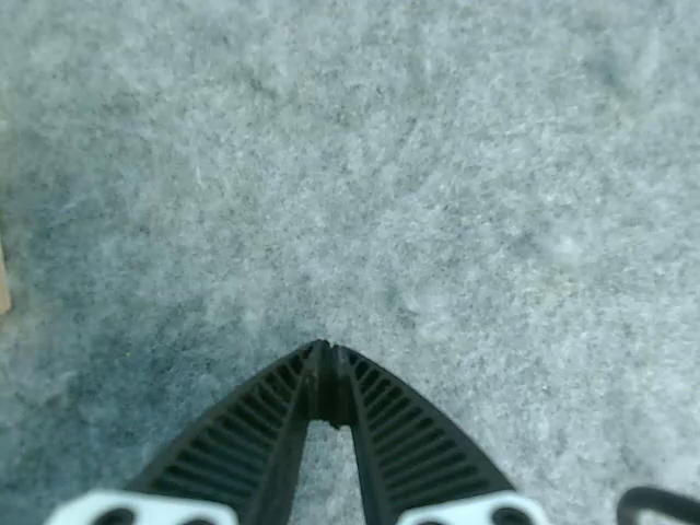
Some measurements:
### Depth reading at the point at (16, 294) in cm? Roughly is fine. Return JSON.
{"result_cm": 14}

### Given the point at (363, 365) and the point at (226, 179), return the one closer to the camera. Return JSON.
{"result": "point at (363, 365)"}

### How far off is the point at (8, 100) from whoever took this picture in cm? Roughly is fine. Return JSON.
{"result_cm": 15}

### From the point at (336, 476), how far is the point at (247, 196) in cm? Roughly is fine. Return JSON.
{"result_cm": 8}

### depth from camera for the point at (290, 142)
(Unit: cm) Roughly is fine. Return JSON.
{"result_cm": 15}

